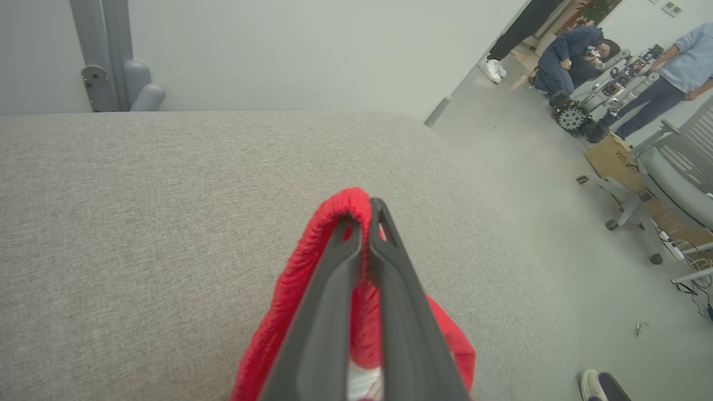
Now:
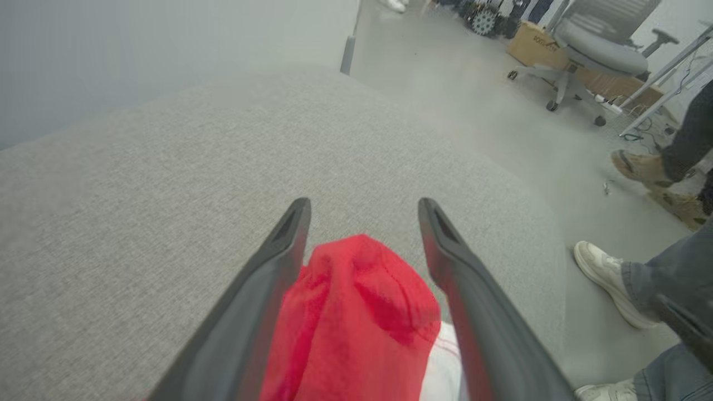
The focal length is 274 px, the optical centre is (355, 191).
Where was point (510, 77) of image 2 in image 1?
[579, 180]
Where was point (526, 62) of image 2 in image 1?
[600, 171]
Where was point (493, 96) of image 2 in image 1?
[556, 193]
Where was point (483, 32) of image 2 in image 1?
[568, 128]
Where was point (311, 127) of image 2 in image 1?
[407, 180]
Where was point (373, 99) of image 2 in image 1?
[457, 171]
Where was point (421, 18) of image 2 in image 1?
[511, 93]
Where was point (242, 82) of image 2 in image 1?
[365, 122]
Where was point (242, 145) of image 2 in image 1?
[358, 177]
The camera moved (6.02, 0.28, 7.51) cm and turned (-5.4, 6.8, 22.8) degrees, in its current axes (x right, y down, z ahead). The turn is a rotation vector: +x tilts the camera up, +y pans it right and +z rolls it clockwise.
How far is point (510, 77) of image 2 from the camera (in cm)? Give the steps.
Match in image 1: (579, 180)
Lens distortion: small
With the camera's turn undone = (579, 180) rotated by (5.4, -6.8, -22.8) degrees = (509, 81)
Parallax in y = 81 - 77 = 4 px, too small to triangulate
Depth: about 193.4 cm
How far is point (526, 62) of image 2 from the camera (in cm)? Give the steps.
Match in image 1: (600, 171)
Lens distortion: too large to triangulate
Depth: about 217.8 cm
